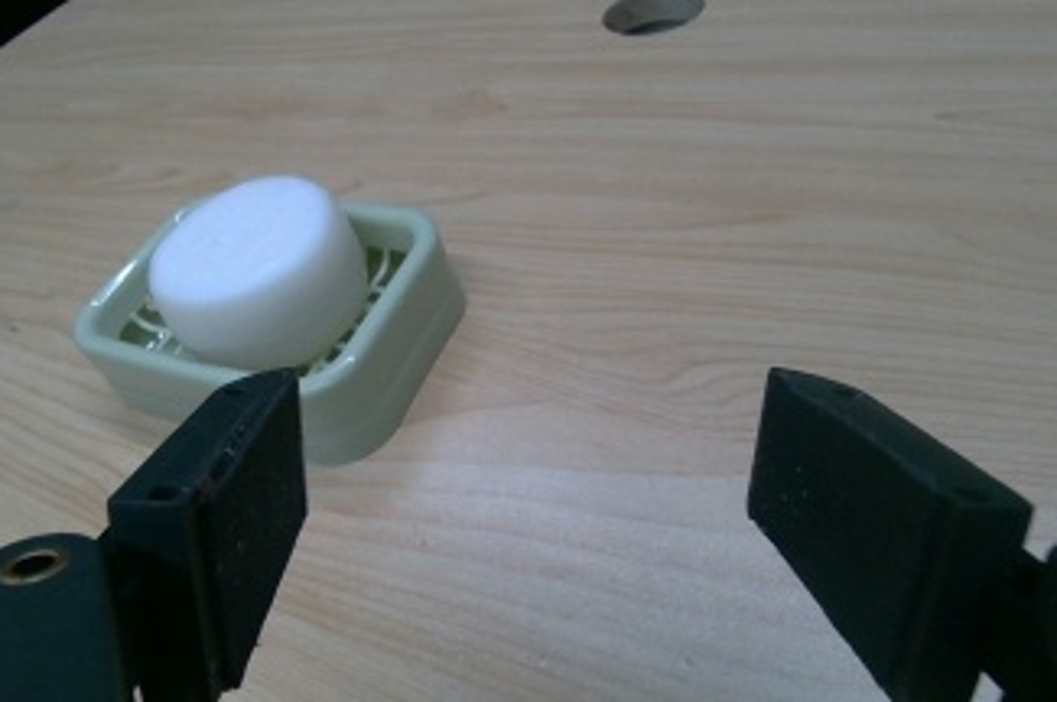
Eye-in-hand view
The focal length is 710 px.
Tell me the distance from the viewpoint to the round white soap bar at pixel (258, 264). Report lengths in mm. 208 millimeters
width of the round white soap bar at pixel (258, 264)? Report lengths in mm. 63 millimeters
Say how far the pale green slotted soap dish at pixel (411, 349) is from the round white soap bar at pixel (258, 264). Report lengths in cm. 5.2 centimeters
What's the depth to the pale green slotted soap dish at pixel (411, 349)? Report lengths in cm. 22.2 centimeters
